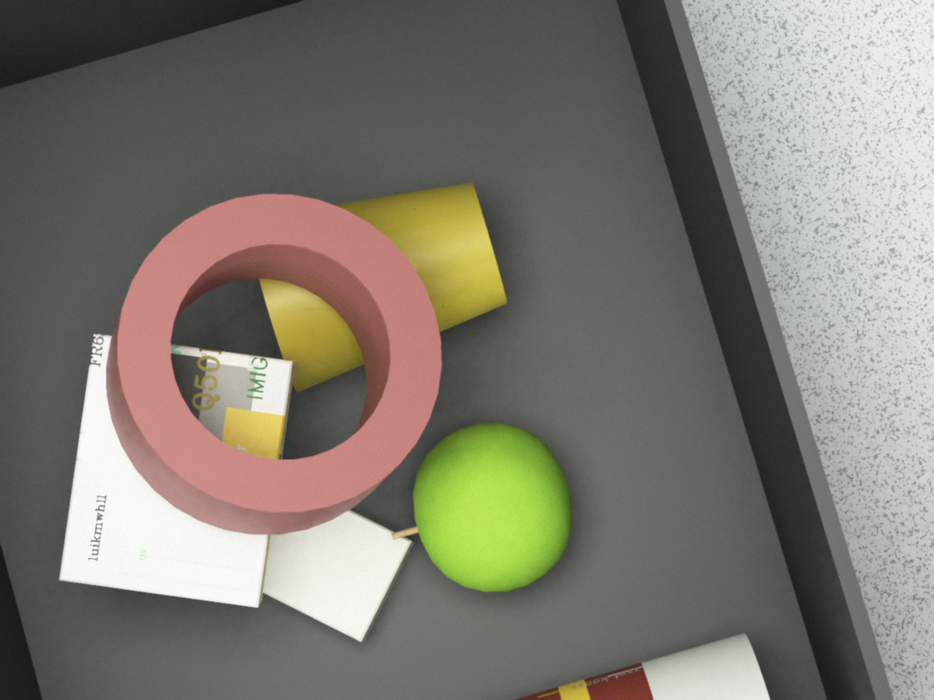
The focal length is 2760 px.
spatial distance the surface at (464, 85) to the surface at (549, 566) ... 0.196 metres
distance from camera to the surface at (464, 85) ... 1.081 metres
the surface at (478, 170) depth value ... 1.077 metres
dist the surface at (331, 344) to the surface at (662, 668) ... 0.170 metres
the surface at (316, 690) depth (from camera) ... 1.058 metres
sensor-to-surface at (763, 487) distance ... 1.057 metres
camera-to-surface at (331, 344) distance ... 1.015 metres
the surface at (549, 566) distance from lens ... 1.022 metres
